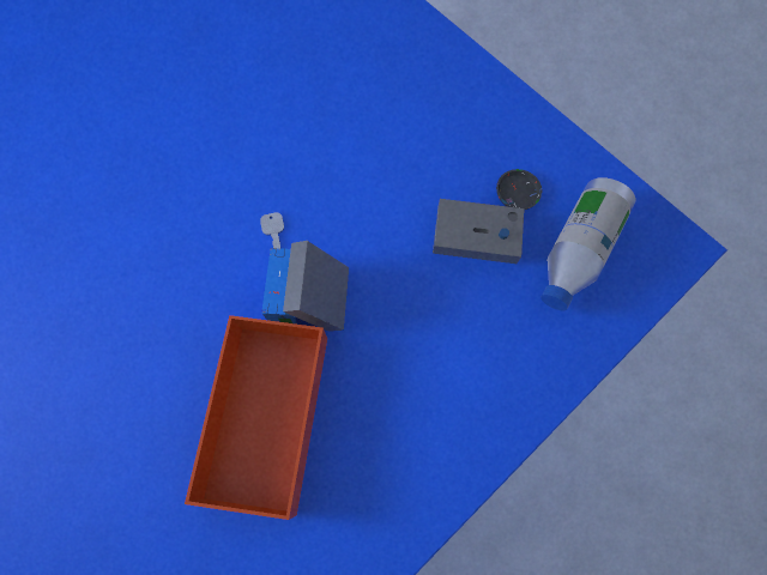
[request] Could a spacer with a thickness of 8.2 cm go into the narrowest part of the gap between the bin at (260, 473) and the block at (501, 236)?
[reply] Yes.
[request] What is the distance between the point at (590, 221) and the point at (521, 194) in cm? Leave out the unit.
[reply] 9.8
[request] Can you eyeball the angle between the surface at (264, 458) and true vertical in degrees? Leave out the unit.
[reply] 90
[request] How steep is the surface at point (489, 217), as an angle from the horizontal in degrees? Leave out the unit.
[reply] 0
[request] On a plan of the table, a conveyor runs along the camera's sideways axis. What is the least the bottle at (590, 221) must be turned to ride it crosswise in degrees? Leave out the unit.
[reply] 30
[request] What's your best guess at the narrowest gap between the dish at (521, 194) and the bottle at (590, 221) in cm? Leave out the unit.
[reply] 4.1
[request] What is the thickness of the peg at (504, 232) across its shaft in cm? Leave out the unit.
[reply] 1.1
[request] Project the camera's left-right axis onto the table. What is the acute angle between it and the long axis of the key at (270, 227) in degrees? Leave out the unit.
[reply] 76
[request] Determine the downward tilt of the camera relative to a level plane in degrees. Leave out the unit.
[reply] 71
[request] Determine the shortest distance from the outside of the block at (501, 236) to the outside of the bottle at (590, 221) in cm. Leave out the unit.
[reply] 2.8
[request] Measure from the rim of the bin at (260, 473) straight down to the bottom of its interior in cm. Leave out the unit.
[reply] 4.5
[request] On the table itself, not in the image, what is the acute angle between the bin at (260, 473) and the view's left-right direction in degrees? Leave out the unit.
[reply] 82
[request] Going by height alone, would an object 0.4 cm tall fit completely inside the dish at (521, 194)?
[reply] Yes.
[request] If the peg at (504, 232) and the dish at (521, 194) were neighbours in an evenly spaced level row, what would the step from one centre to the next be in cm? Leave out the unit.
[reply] 7.1
